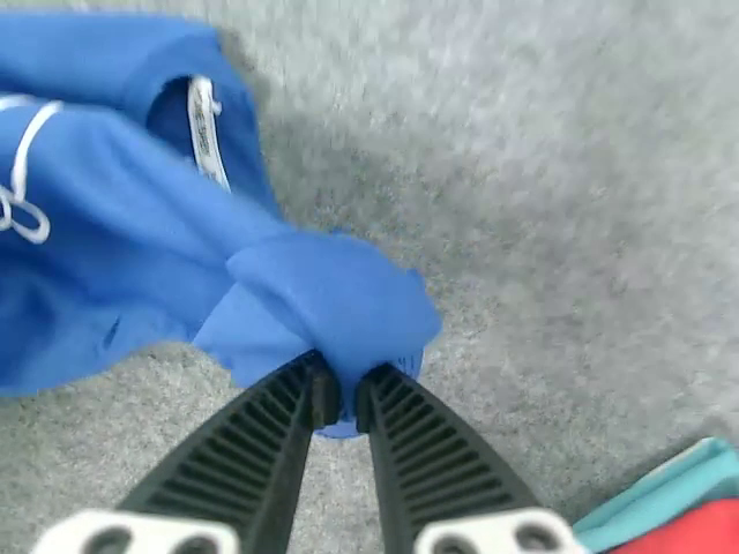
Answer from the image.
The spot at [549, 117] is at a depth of 9.5 inches.
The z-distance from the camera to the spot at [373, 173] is 9.2 inches.
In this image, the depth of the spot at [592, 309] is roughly 9.9 inches.
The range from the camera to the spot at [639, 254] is 10.0 inches.
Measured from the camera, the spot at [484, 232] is 9.6 inches away.
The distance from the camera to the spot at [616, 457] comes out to 10.2 inches.
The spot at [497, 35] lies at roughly 9.3 inches from the camera.
